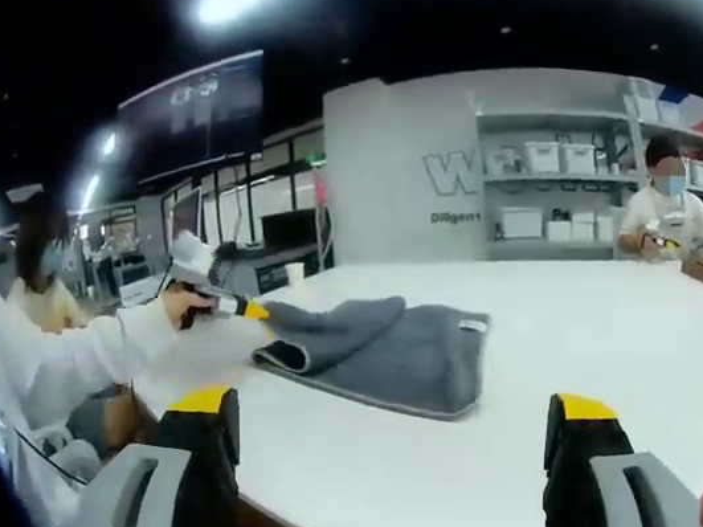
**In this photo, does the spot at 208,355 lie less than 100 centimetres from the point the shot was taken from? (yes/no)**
yes

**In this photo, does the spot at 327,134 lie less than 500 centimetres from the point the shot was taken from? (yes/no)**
yes

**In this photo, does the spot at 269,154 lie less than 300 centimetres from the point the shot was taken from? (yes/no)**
no

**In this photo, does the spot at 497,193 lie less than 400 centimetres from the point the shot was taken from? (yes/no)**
yes

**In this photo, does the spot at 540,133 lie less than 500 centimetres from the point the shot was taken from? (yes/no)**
yes

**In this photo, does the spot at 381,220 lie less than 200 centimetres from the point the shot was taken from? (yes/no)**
no

